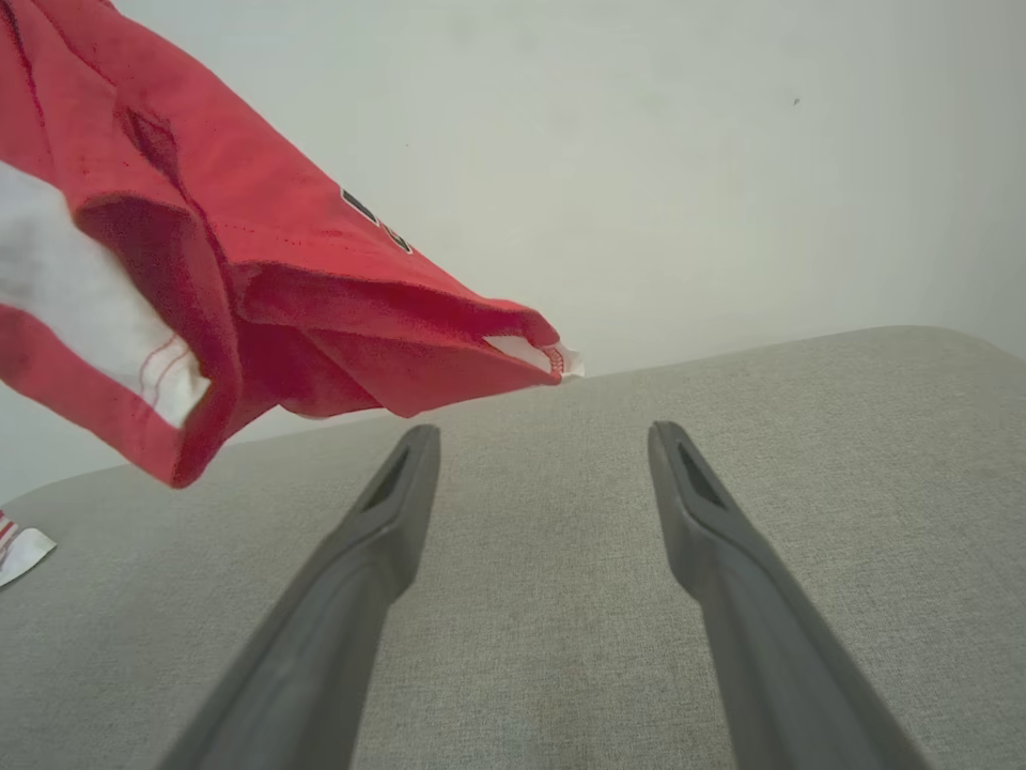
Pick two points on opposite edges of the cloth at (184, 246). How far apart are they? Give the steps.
Actual size ≈ 11.2 cm
Opposite edges: (64, 416), (270, 126)
Size in the image = √((270 − 64)² + (416 − 126)²) = 356 px
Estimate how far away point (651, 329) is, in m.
0.643
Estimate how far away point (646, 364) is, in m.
0.664
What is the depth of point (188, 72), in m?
0.165
